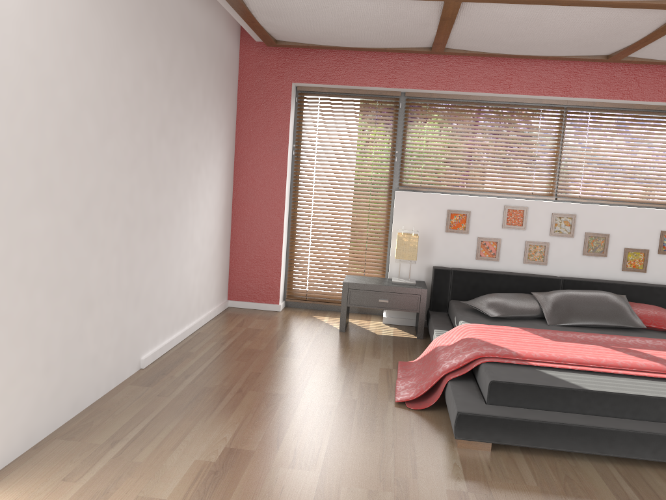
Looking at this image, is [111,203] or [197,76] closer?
[111,203]

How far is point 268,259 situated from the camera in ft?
17.7

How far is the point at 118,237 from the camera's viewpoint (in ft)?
10.4

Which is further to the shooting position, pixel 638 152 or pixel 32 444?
pixel 638 152

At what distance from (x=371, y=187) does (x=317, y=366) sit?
7.00 feet

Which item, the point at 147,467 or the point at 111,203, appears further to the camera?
the point at 111,203

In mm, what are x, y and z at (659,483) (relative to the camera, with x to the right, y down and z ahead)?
(1465, 1047, 2590)

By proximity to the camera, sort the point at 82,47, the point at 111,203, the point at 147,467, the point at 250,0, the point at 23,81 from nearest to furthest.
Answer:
1. the point at 23,81
2. the point at 147,467
3. the point at 82,47
4. the point at 111,203
5. the point at 250,0

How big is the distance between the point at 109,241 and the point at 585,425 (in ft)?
8.41

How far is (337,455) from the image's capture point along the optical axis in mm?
2645

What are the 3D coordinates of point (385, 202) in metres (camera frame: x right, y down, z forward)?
(0.49, -0.44, 5.40)

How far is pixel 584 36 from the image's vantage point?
12.8 feet

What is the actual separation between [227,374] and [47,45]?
2.10 m

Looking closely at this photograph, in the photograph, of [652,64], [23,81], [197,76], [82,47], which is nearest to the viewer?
[23,81]

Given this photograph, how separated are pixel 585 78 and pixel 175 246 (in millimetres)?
3672

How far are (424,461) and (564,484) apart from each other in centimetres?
61

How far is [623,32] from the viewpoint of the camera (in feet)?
12.5

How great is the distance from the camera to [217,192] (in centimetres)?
490

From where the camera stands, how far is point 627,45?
13.8 feet

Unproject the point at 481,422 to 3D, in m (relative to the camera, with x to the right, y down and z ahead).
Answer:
(0.71, 0.82, 2.76)

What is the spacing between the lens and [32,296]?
2447 millimetres

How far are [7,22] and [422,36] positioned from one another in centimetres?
295

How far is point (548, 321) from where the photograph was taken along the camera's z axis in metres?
4.25
